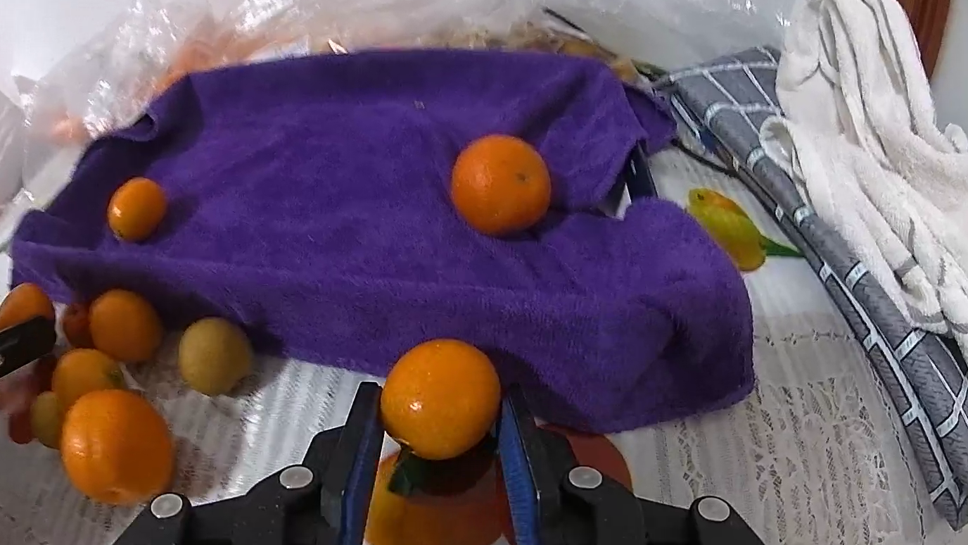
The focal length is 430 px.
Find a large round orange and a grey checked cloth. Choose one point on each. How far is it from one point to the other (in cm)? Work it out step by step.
Large round orange: pixel (499, 179), depth ≈ 16.1 cm
Grey checked cloth: pixel (722, 100), depth ≈ 21.1 cm
Offset in the image plane ≈ 17.0 cm
Depth offset = 21.1 - 16.1 = 5.0 cm
Total distance = √(offset in the image plane² + depth offset²) = √(17.0² + 5.0²) = 17.7 cm
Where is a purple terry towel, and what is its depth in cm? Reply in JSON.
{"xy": [311, 224], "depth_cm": 19.6}
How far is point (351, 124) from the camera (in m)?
0.257
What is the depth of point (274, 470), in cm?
12.5
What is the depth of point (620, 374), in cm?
11.7
